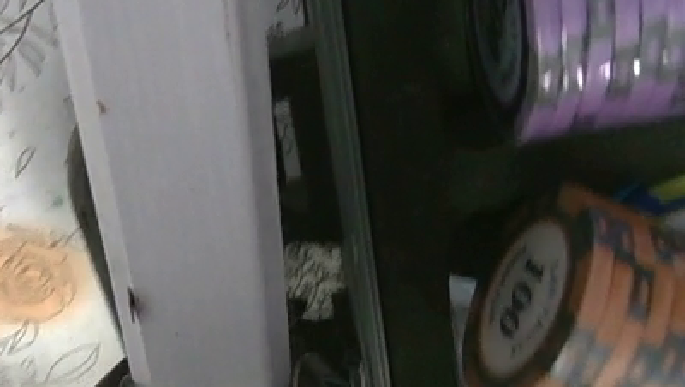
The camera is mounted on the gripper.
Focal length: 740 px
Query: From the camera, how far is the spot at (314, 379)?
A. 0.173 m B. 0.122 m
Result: B
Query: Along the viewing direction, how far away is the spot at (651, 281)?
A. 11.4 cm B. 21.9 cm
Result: A
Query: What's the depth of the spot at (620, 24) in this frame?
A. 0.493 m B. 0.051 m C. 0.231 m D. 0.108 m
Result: D
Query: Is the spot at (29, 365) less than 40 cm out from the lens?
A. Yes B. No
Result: A
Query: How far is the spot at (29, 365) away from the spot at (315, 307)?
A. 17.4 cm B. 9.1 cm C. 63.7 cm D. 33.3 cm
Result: B
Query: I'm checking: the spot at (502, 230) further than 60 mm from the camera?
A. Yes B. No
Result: A
